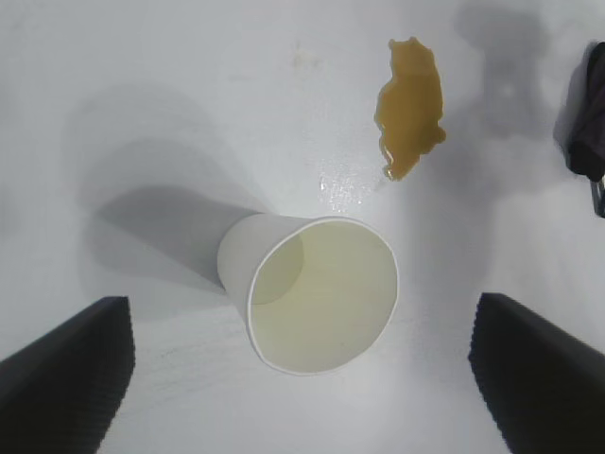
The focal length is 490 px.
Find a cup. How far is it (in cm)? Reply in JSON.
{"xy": [312, 284], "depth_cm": 26.7}
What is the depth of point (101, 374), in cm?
10.5
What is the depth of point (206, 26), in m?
0.236
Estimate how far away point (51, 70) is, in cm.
20.9
